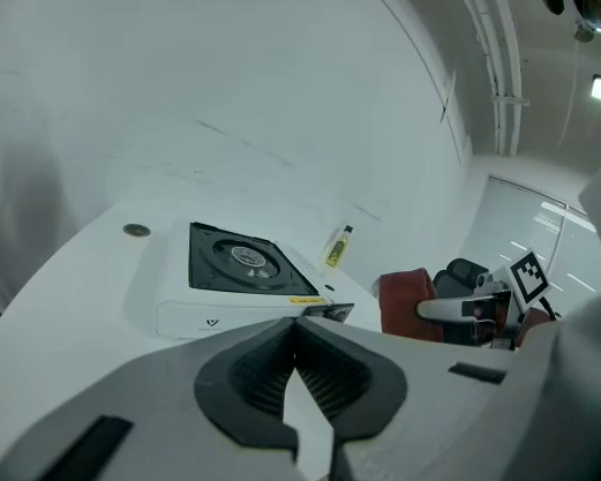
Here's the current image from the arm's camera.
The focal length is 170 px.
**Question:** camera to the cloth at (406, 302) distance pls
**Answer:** 0.215 meters.

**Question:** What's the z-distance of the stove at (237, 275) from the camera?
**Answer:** Somewhere near 0.245 meters.

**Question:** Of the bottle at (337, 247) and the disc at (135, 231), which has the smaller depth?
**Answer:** The disc is nearer.

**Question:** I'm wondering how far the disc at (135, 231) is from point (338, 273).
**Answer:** I get 0.742 meters.

